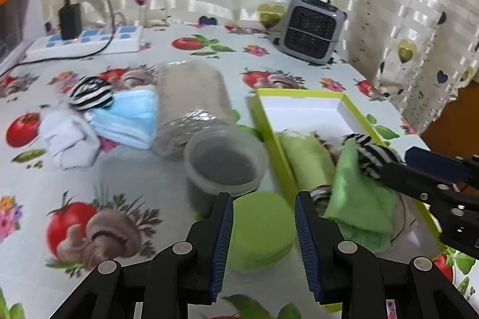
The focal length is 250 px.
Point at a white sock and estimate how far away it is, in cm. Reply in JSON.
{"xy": [65, 134], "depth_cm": 20.1}
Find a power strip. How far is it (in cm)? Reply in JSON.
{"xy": [85, 42], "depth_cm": 36.7}
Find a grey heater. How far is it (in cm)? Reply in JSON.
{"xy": [312, 30], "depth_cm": 47.9}
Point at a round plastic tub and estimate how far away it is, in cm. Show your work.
Location: (225, 163)
Edges: (187, 179), (262, 144)
Span in the image = sqrt((262 - 187)^2 + (179 - 144)^2) = 83 px
True span: about 7.1 cm
Depth = focal length * true span / span in the image = 250 * 7.1 / 83 = 21.4 cm
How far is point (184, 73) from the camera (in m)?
0.273
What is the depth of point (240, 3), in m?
0.538
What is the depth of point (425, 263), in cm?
6.2
